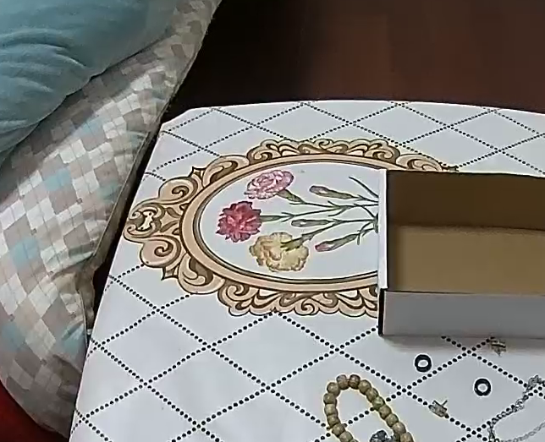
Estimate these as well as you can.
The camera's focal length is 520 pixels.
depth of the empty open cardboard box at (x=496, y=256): 433 millimetres.
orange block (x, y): Not in view.
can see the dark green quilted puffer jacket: No.
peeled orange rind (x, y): Can't see any peeled orange rind.
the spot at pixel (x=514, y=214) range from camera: 434 millimetres.
